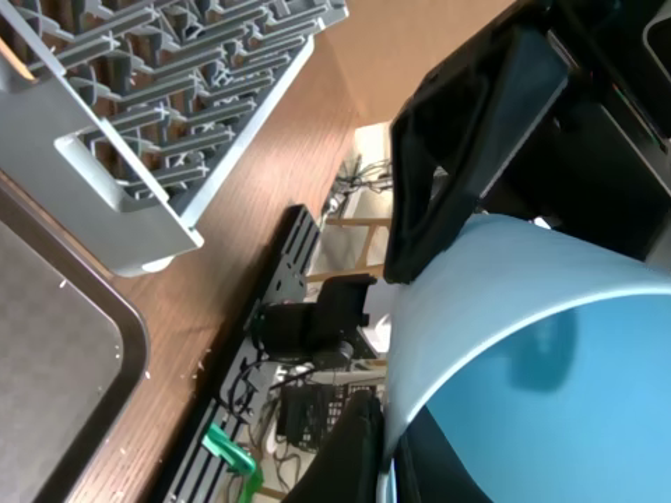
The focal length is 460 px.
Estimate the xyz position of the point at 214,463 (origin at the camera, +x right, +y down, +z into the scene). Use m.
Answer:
(-0.115, 0.205, 0.450)

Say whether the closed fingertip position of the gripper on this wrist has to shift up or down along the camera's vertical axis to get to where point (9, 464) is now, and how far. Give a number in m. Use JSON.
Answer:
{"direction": "down", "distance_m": 0.106}

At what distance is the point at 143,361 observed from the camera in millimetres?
402

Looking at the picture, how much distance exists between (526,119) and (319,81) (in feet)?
2.328

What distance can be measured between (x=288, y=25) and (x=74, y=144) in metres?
0.370

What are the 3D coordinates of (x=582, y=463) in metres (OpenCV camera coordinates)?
(0.063, 0.055, 0.110)

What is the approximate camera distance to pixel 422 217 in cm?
13.5

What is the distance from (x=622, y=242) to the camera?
163 millimetres

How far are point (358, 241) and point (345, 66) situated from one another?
5.265ft

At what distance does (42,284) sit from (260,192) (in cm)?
29.3

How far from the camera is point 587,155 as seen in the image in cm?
14.9

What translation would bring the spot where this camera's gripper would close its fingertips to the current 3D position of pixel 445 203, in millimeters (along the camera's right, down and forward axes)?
(22, -47, 28)

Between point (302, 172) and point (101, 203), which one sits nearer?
point (101, 203)

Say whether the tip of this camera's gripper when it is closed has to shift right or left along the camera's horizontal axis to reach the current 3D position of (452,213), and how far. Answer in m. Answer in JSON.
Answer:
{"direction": "right", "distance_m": 0.023}

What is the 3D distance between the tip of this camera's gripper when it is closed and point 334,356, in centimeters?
36.5

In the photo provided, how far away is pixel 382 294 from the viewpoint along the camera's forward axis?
44.4 cm

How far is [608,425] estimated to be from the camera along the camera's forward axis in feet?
0.361

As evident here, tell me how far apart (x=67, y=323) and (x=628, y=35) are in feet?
1.280

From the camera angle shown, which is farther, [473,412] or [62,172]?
[62,172]

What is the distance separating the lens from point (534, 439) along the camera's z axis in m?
0.121

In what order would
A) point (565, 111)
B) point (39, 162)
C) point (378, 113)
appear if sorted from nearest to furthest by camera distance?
point (565, 111), point (39, 162), point (378, 113)

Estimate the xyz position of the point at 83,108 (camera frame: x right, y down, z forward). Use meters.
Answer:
(-0.149, -0.086, 0.285)

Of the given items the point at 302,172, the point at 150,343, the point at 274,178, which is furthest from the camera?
the point at 302,172

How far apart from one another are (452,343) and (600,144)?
110 mm

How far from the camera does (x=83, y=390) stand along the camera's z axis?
36.7 centimetres

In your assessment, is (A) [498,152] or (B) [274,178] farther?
(B) [274,178]

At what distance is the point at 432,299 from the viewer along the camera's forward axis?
98mm
